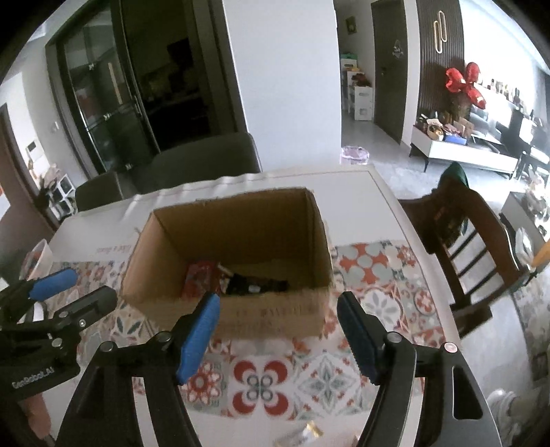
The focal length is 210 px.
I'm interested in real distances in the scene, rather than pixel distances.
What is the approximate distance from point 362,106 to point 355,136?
792 mm

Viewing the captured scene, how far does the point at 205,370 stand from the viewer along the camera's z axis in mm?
243

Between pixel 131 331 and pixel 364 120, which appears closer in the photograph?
pixel 131 331

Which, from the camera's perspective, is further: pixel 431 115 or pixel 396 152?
pixel 396 152

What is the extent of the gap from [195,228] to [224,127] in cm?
129.5

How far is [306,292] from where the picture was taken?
161mm

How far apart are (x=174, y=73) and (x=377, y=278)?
1626mm

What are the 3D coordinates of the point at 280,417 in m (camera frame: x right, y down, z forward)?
(0.006, 0.245, 0.186)

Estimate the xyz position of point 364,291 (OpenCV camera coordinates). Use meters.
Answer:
(0.141, 0.106, 0.304)

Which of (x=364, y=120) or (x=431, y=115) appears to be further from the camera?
(x=364, y=120)

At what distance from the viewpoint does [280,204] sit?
0.913 feet

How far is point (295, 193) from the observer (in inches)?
10.50

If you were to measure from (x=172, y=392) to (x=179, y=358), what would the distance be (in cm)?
1.7

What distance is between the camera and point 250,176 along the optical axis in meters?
0.592

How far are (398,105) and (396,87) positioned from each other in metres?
0.257

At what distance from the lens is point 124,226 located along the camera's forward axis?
0.528m

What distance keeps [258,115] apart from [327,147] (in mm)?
494

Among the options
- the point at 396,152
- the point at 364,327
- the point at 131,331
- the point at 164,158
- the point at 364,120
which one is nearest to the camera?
the point at 364,327

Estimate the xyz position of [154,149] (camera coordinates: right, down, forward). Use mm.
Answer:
(-922, -581, 1376)

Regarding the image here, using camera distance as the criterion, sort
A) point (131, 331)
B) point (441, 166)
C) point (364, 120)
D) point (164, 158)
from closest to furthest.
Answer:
1. point (131, 331)
2. point (164, 158)
3. point (441, 166)
4. point (364, 120)

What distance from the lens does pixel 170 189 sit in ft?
2.043

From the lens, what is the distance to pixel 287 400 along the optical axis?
8.00 inches

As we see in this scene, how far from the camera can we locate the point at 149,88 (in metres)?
1.100
